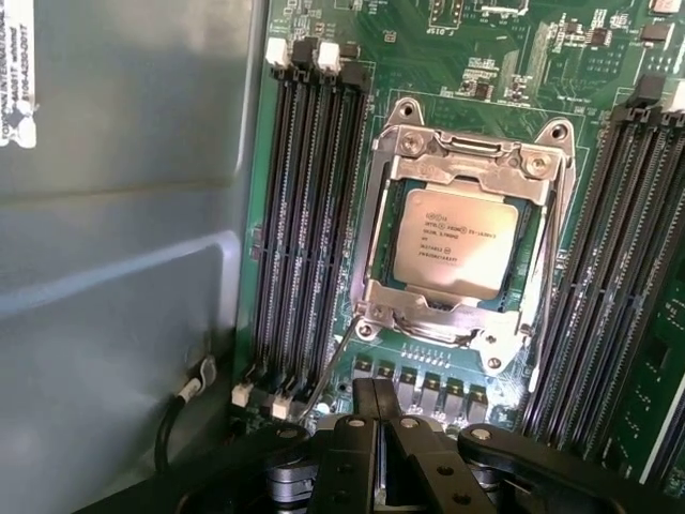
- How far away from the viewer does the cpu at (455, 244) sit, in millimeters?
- Depth: 164 millimeters.
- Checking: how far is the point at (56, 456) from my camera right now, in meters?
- Around 0.121 meters.
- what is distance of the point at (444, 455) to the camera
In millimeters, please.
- About 89 millimeters from the camera.
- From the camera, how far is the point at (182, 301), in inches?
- About 6.7 inches.
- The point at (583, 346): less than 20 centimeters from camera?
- yes
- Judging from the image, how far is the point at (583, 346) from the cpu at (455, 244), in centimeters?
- It comes to 6.6 centimeters.
